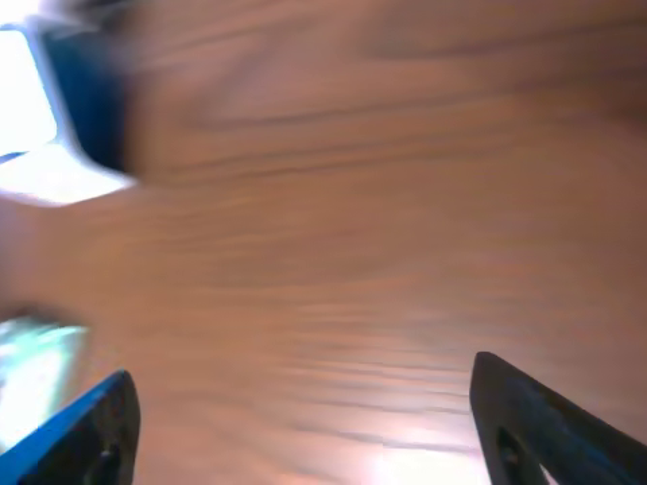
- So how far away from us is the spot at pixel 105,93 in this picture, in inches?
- 13.1 in
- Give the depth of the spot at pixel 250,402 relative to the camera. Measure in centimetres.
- 28.0 cm
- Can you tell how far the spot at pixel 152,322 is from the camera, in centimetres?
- 33.1 cm
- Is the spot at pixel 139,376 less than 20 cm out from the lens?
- Nope
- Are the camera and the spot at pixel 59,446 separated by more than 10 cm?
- Nope
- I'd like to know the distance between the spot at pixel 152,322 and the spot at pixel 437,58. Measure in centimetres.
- 26.8 cm
